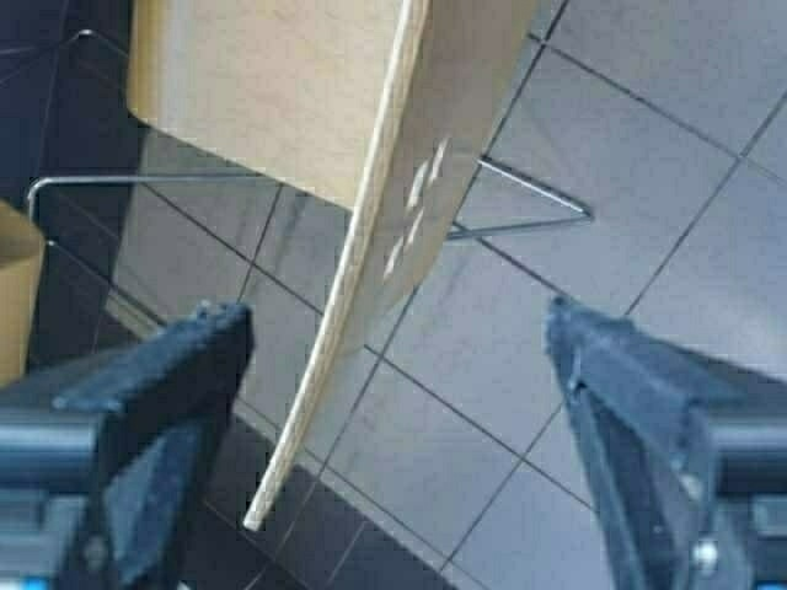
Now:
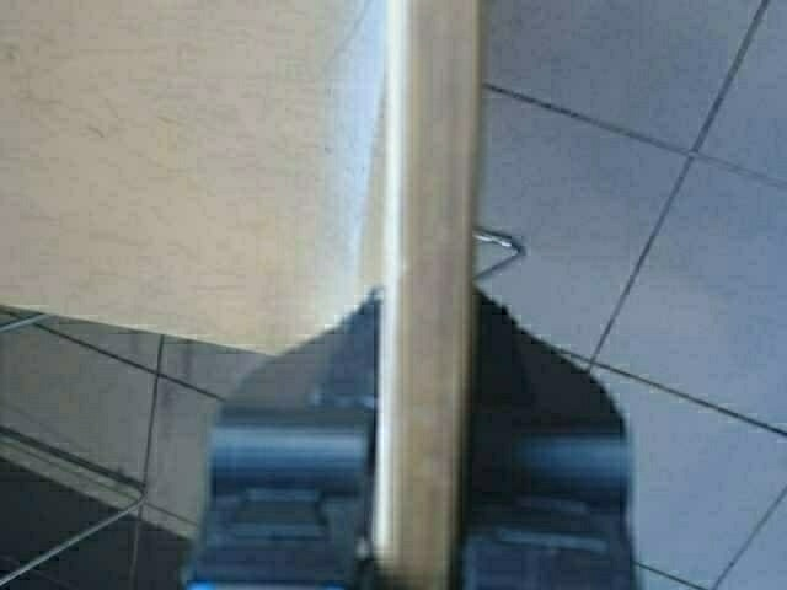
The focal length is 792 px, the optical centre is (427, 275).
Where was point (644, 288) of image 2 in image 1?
[676, 268]
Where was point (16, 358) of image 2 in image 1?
[141, 224]
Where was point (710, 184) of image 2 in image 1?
[750, 188]
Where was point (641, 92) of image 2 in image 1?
[707, 96]
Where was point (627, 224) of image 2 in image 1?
[673, 209]
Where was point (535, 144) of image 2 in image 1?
[609, 124]
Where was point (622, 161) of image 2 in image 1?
[679, 153]
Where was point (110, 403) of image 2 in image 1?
[207, 280]
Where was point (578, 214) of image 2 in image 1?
[633, 192]
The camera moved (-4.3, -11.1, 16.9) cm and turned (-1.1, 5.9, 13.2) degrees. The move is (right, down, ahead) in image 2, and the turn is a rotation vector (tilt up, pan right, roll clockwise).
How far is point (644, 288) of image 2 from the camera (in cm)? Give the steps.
Match in image 1: (676, 268)
Lens distortion: small
With the camera's turn undone = (676, 268) rotated by (1.1, -5.9, -13.2) degrees = (580, 207)
Shift in y = 207 - 288 = -81 px
Pixels from centre = 207 - 275 = -68 px
Depth = (focal length * move down - pixels from centre * move ahead) / shift = (792 * (-11.1) - (-68) * 16.9) / (-81) = (-8791.2 - (-1149.2)) / (-81) = -7642 / (-81) = 94.3 cm
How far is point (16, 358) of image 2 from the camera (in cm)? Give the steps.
Match in image 1: (141, 224)
Lens distortion: small
With the camera's turn undone = (141, 224) rotated by (1.1, -5.9, -13.2) degrees = (39, 286)
Shift in y = 286 - 358 = -72 px
Pixels from centre = 286 - 275 = 11 px
Depth = (focal length * move down - pixels from centre * move ahead) / shift = (792 * (-11.1) - 11 * 16.9) / (-72) = (-8791.2 - 185.9) / (-72) = -8977.1 / (-72) = 124.7 cm
